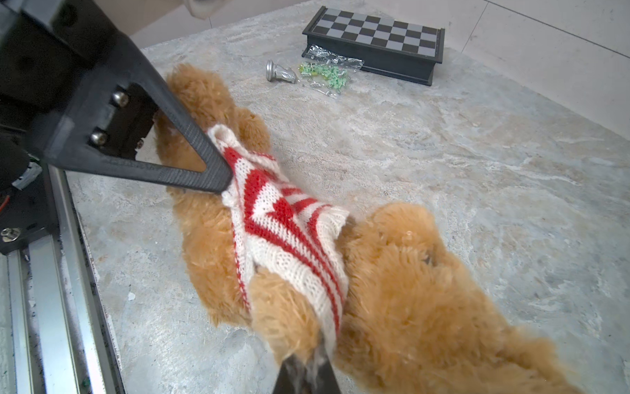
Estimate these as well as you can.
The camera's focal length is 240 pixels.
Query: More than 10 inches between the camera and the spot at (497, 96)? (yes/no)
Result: Yes.
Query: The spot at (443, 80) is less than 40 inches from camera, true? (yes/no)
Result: Yes.
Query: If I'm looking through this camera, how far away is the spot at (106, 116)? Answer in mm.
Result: Approximately 110 millimetres.
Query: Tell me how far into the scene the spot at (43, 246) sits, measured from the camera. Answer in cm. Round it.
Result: Approximately 23 centimetres.
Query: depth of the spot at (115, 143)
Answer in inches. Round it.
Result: The camera is 5 inches from the spot at (115, 143).
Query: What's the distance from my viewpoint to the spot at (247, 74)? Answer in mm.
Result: I'd say 439 millimetres.
